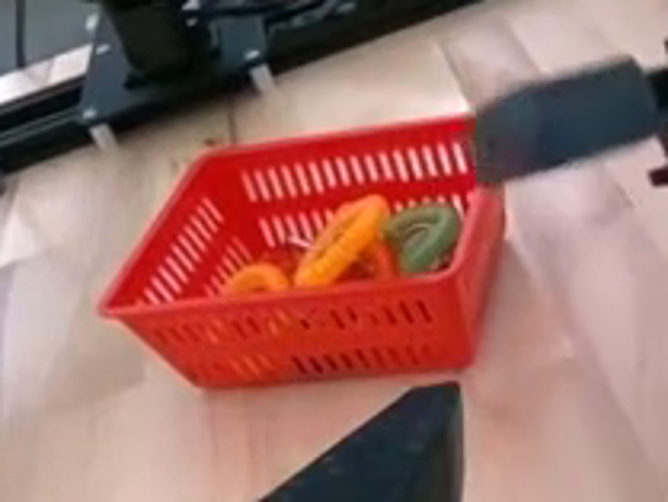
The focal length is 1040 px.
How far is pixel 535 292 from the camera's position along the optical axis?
0.43 m

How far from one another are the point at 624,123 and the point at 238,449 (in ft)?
0.80

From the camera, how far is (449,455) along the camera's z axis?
0.09 metres

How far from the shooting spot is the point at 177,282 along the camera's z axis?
0.47 m

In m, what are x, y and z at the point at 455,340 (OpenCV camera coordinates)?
(0.048, 0.034, 0.398)

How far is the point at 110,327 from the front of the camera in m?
0.53

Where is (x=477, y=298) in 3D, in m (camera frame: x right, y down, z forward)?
(0.059, 0.019, 0.413)

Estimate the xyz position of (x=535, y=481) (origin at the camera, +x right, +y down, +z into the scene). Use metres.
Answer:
(0.070, 0.079, 0.350)

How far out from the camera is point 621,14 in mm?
598

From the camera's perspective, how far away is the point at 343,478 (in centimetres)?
8.3

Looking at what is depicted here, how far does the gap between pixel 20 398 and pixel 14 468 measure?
48mm

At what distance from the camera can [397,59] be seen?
25.82 inches

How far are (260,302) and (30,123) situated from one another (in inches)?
14.54

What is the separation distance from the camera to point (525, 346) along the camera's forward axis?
40.4 cm

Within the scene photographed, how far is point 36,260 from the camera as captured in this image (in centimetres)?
60.9
